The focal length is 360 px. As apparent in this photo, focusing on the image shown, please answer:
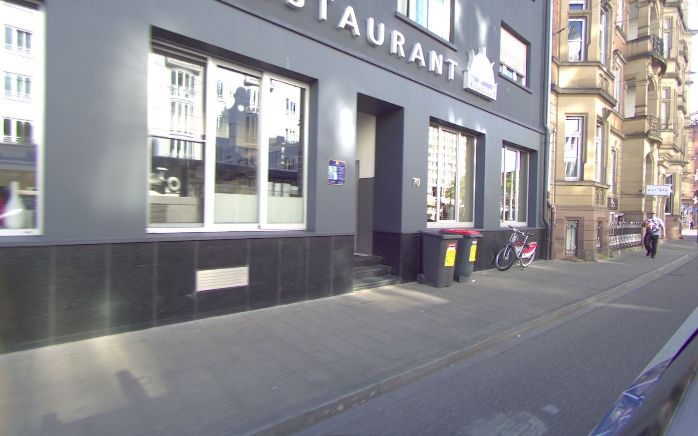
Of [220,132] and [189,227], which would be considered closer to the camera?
[189,227]

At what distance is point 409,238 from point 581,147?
29.2ft

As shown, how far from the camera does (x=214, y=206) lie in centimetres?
500

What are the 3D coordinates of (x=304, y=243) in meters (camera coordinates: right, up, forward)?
(-0.60, -0.44, 5.50)

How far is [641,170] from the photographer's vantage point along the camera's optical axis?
1823 cm

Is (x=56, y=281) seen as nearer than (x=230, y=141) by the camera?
Yes

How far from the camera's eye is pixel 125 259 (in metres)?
3.95

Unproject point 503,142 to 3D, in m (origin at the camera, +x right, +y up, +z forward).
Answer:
(4.29, 1.85, 9.72)

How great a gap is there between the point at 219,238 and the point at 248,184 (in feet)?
14.3

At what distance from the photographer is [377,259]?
7.45 m

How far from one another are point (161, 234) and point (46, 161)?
1.33 meters

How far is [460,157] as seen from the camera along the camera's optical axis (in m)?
8.81

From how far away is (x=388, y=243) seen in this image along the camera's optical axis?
7383 millimetres

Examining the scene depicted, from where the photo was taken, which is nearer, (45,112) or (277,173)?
(45,112)

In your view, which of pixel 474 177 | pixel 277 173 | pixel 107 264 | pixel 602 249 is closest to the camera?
pixel 107 264

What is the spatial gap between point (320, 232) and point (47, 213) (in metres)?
3.33

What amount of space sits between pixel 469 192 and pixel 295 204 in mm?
5609

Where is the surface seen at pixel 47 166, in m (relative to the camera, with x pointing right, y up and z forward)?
(-2.89, 0.45, 3.52)

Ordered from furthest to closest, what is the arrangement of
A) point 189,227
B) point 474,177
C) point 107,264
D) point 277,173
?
point 474,177
point 277,173
point 189,227
point 107,264

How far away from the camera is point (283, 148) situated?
21.9 ft

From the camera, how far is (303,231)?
5.47 meters

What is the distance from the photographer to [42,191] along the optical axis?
139 inches

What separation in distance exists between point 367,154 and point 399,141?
1.06m
